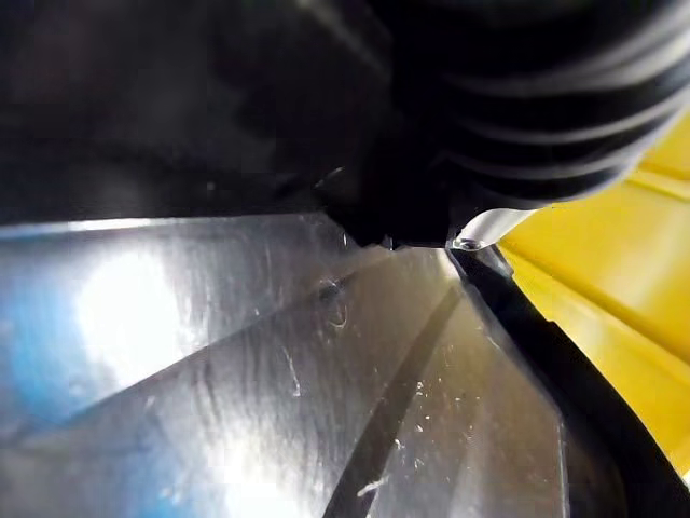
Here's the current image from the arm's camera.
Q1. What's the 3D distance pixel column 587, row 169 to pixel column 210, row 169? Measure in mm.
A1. 74 millimetres.

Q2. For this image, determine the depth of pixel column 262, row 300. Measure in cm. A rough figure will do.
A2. 7 centimetres.

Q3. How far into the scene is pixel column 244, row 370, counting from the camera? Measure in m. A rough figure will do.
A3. 0.07 metres.

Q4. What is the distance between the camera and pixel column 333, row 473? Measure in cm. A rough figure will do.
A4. 7 centimetres.

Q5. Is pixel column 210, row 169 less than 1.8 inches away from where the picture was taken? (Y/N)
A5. N.

